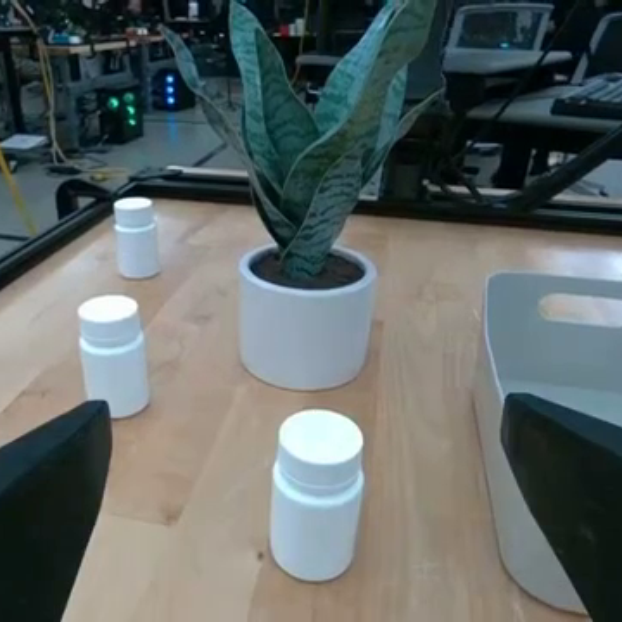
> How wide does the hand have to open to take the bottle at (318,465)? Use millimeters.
about 38 millimeters
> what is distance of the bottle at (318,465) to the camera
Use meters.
about 0.227 meters
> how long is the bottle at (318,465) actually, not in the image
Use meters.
about 0.080 meters
